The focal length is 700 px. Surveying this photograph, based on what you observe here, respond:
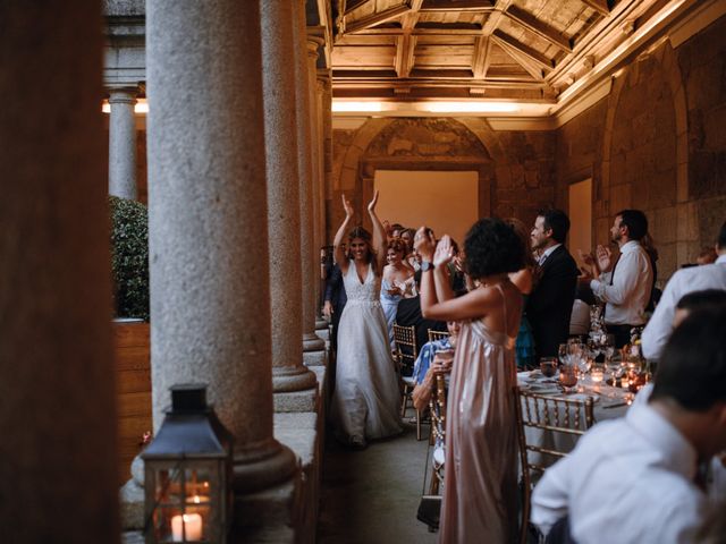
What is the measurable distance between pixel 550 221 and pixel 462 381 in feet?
7.56

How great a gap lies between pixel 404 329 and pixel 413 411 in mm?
1169

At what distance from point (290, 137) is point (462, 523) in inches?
92.8

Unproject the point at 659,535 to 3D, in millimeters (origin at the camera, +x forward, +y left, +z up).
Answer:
(1104, -466, -414)

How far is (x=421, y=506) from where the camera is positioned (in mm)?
3760

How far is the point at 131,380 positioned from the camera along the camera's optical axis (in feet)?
13.5

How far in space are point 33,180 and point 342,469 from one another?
4440 mm

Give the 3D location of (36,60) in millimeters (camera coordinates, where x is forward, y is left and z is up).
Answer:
(954, 442, 287)

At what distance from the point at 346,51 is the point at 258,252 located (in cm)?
1226

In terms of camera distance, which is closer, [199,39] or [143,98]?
[199,39]

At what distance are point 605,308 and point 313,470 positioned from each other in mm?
4065

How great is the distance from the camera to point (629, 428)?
1.28 m

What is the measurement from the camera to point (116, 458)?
106 cm

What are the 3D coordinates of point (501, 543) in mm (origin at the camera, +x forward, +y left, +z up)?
(2902, -574, -1122)

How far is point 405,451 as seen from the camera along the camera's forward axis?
5.50 metres

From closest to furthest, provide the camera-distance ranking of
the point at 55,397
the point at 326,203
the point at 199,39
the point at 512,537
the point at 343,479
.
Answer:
the point at 55,397 → the point at 199,39 → the point at 512,537 → the point at 343,479 → the point at 326,203

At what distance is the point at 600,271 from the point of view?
6.39 meters

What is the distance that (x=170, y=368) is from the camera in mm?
2133

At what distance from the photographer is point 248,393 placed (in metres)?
2.21

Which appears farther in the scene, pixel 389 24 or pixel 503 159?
pixel 503 159

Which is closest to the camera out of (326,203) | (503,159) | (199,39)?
(199,39)

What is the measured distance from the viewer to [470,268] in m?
3.02

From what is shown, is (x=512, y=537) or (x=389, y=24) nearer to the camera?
(x=512, y=537)
